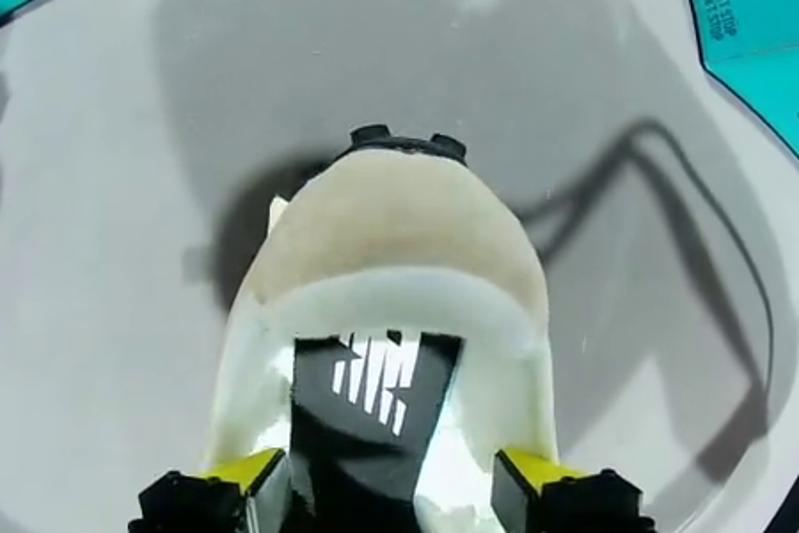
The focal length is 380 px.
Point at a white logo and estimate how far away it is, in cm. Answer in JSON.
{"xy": [380, 368], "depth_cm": 13.3}
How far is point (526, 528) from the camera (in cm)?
7.4
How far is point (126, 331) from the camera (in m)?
0.16
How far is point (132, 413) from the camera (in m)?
0.17
